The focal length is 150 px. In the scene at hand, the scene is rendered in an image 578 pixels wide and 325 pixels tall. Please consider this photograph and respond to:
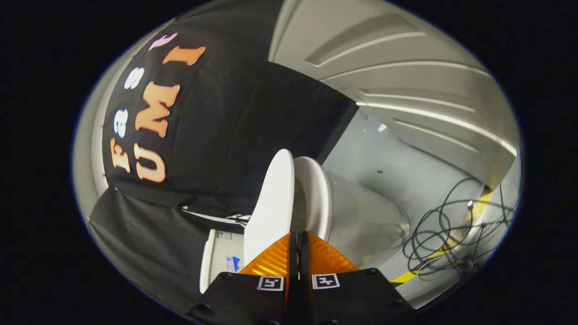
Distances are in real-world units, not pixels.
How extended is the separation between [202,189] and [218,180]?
0.23m

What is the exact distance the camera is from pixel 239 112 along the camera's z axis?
974 millimetres

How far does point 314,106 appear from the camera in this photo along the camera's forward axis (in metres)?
1.12

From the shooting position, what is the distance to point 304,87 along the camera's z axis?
998mm

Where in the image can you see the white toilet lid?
[273,203]

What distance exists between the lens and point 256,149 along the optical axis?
3.985ft

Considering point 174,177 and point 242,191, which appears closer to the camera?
point 174,177

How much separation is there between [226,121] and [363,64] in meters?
0.99

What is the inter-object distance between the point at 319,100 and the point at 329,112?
158 mm

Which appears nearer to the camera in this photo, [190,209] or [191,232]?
[191,232]

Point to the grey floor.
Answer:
(398, 170)

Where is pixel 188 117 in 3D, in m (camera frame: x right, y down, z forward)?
(-0.716, -0.367, 0.855)

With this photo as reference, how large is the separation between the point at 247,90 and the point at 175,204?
134.3 centimetres

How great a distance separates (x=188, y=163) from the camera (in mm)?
1073

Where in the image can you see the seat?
(317, 195)

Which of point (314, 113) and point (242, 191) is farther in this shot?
point (242, 191)

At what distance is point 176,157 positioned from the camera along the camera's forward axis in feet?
3.27

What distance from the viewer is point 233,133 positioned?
1063 millimetres

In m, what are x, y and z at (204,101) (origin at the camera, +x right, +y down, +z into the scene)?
(-0.574, -0.474, 0.834)

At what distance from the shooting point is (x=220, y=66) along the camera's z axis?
2.338 feet
